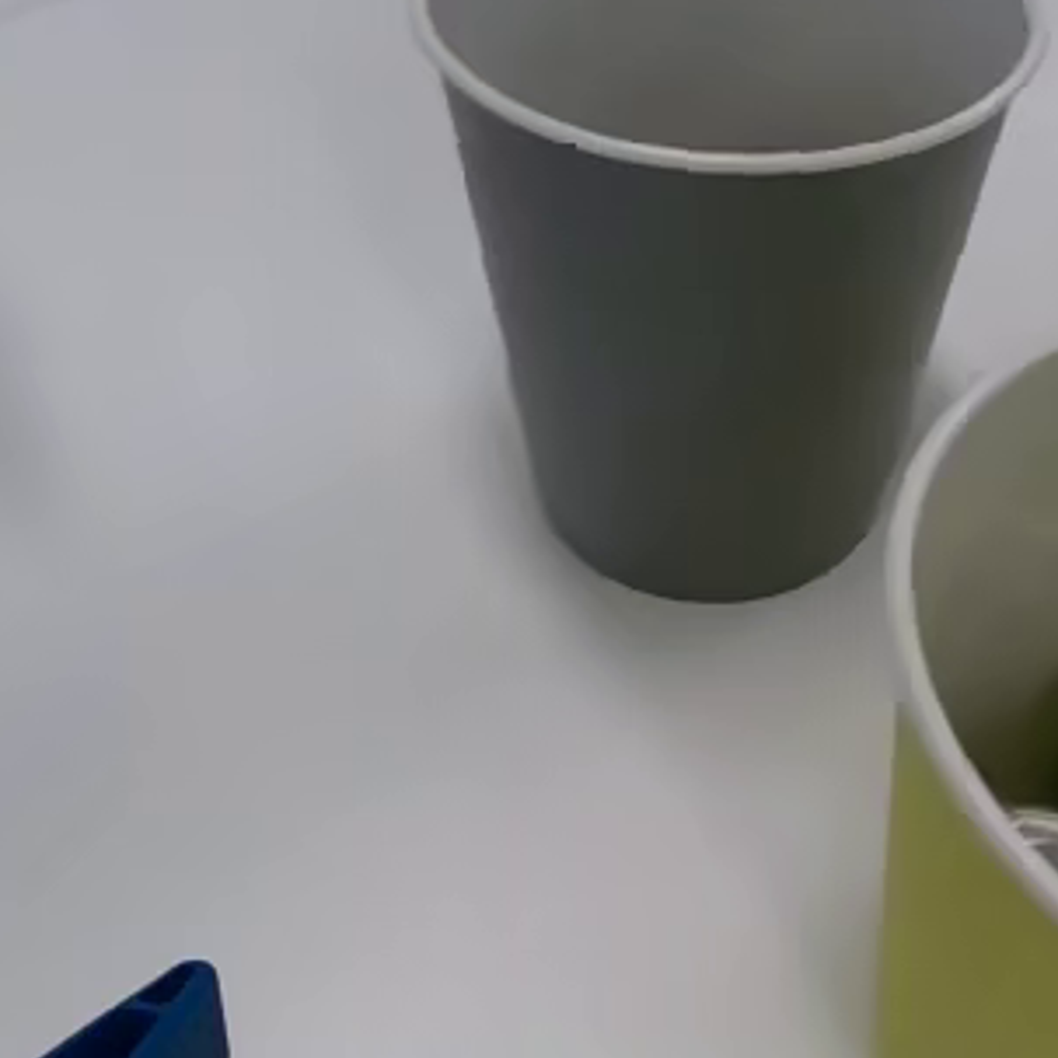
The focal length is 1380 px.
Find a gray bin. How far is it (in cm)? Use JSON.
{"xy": [731, 343], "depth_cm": 44.5}
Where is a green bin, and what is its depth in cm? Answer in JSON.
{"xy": [1056, 1042], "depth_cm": 28.4}
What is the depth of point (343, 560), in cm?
57.1
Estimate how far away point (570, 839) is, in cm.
49.7
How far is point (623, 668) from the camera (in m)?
0.546
